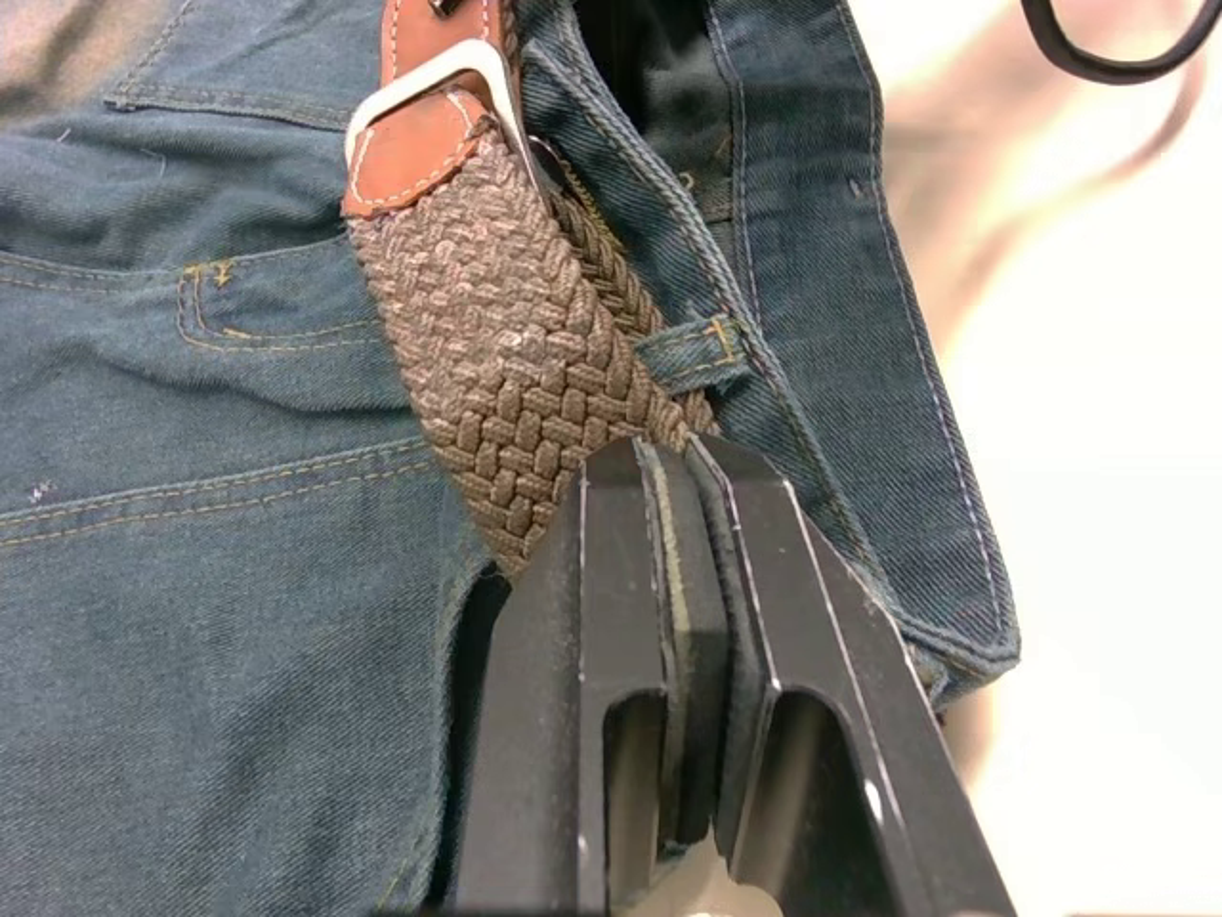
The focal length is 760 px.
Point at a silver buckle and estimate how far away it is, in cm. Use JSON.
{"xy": [472, 56], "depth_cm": 13.2}
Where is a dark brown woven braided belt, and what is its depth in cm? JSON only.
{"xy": [516, 310], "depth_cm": 10.6}
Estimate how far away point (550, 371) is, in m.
0.101
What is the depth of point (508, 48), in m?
0.137
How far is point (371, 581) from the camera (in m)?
0.182
